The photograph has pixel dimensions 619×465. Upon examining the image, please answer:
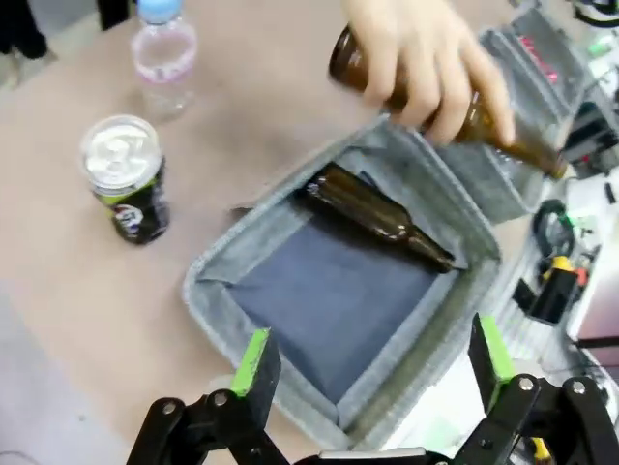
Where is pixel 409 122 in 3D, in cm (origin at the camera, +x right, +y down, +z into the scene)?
(6.8, -7.8, 22.3)

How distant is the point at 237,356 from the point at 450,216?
0.948 ft

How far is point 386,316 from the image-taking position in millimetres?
372

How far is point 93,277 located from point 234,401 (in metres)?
0.265

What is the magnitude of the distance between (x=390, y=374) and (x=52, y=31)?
1936 millimetres

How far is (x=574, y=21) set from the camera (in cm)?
123.0

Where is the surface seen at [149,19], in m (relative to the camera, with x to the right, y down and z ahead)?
(-0.116, -0.157, 0.201)

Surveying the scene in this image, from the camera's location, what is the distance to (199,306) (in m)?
0.245

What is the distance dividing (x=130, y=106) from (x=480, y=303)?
43.5 cm

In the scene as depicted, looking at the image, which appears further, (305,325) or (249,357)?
(305,325)

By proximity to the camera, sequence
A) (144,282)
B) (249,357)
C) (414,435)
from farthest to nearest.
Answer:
(414,435) > (144,282) > (249,357)

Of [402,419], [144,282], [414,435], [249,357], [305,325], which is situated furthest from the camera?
[414,435]

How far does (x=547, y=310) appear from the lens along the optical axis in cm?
55.9

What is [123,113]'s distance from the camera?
13.02 inches

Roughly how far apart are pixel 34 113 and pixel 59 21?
5.182ft

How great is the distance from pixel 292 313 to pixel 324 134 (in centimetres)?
21.1

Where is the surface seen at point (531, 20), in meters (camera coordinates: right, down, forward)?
(0.542, -0.530, 0.615)

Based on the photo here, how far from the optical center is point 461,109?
20.7 centimetres

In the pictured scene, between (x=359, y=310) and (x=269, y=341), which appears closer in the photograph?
(x=269, y=341)

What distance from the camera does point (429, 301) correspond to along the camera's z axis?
39.1 centimetres

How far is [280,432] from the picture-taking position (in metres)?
0.314

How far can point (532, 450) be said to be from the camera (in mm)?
544

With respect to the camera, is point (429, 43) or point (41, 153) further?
point (41, 153)
